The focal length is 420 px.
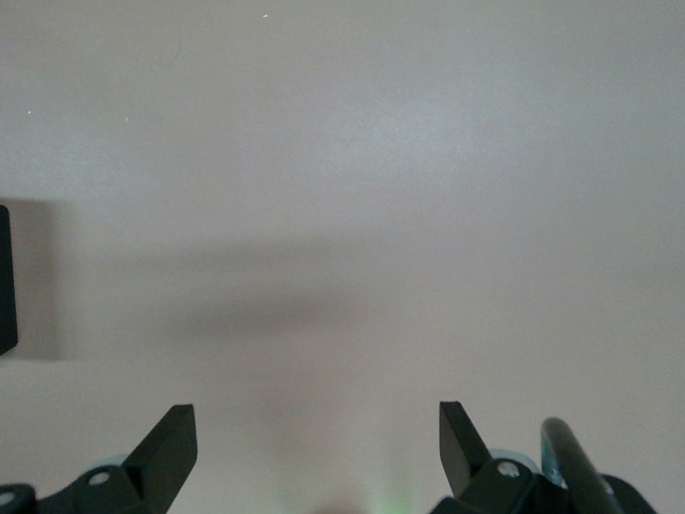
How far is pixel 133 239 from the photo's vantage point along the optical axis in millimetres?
621

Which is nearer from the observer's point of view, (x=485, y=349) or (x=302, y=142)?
(x=302, y=142)

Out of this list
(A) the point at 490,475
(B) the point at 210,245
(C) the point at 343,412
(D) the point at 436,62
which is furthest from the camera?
(C) the point at 343,412

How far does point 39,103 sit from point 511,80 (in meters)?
0.666

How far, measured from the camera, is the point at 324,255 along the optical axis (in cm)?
61.9

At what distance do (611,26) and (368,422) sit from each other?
0.672 m

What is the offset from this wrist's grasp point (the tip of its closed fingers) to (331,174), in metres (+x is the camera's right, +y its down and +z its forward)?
(-0.009, -0.181, 0.433)

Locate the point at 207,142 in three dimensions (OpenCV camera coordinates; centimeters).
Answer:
(-19.8, -16.6, 59.2)

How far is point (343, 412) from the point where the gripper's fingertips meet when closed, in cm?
53.9

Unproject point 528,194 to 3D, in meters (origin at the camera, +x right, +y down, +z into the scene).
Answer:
(0.264, -0.093, 0.596)

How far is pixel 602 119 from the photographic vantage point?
0.574 meters

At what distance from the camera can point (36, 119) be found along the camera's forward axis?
0.589 m

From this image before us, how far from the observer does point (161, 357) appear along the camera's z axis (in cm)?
65.6

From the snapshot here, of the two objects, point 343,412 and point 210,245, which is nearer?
point 210,245

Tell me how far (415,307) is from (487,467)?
1.731ft

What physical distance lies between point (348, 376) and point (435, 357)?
0.457 feet

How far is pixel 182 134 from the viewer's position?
590 mm

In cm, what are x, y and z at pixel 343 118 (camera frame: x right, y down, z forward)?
(-0.3, -19.7, 58.1)

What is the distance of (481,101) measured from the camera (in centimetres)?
57.3

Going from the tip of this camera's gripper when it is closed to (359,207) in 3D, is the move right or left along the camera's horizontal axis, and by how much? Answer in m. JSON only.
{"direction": "right", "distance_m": 0.031}

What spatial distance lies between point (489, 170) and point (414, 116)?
0.435ft

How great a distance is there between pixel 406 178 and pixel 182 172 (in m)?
0.324

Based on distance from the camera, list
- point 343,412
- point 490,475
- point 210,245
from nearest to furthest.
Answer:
point 490,475, point 210,245, point 343,412

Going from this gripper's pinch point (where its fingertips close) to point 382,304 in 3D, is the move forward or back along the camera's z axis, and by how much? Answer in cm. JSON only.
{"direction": "forward", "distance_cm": 46.8}

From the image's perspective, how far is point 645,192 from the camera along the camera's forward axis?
0.592 meters

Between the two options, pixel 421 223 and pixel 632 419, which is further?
pixel 632 419

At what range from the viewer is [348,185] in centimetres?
59.9
